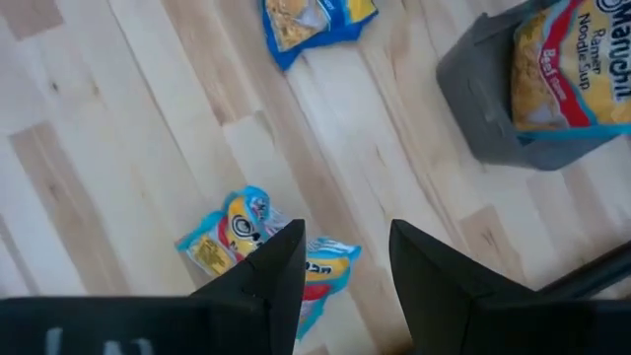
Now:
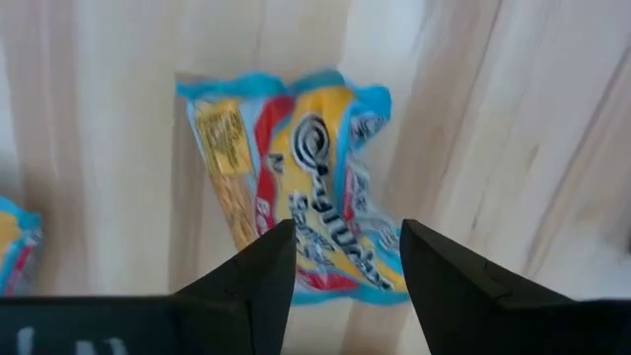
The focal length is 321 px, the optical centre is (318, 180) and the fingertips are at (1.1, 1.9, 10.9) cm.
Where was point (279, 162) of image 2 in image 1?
[234, 244]
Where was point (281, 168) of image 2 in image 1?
[236, 246]
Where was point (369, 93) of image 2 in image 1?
[247, 191]
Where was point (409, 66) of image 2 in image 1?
[281, 161]
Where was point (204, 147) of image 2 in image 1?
[205, 267]
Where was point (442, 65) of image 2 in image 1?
[296, 150]
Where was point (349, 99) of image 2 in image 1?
[243, 198]
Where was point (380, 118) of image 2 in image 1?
[261, 197]
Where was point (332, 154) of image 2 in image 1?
[252, 225]
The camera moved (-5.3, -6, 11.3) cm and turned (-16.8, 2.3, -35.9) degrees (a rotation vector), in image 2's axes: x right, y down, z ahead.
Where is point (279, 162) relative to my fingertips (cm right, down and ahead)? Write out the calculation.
Same point in image 1: (234, 244)
Lens distortion: small
Without the rotation = (234, 244) rotated by (16.8, -2.3, 35.9) degrees = (227, 88)
Disparity in y = 88 − 162 = -74 px
Pixels from centre = 88 − 180 = -92 px
Depth = (focal length × move down − pixels from centre × move ahead) ÷ disparity = (321 × (-6) − (-92) × 11.3) ÷ (-74) = (-1926 − (-1039.6)) ÷ (-74) = -886.4 ÷ (-74) = 12.0 cm
Right of the camera = (x − centre x) × depth ÷ focal length = (279 − 318) × 12.0 ÷ 321 = -1.5 cm
Down from the camera = (y − centre y) × depth ÷ focal length = (162 − 180) × 12.0 ÷ 321 = -0.7 cm
Offset = (right, down, depth) − fingertips = (-1.5, -0.7, 12.0) − (1.1, 1.9, 10.9) = (-2.6, -2.6, 1.1) cm
Between the fingers? no
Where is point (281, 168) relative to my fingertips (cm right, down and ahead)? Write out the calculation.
Same point in image 1: (236, 246)
Lens distortion: small
Without the rotation = (236, 246) rotated by (16.8, -2.3, 35.9) degrees = (228, 91)
Disparity in y = 91 − 168 = -77 px
Pixels from centre = 91 − 180 = -89 px
Depth = (focal length × move down − pixels from centre × move ahead) ÷ disparity = (321 × (-6) − (-89) × 11.3) ÷ (-77) = (-1926 − (-1005.7)) ÷ (-77) = -920.3 ÷ (-77) = 12.0 cm
Right of the camera = (x − centre x) × depth ÷ focal length = (281 − 318) × 12.0 ÷ 321 = -1.4 cm
Down from the camera = (y − centre y) × depth ÷ focal length = (168 − 180) × 12.0 ÷ 321 = -0.4 cm
Offset = (right, down, depth) − fingertips = (-1.4, -0.4, 12.0) − (1.1, 1.9, 10.9) = (-2.5, -2.3, 1.1) cm
Between the fingers? no
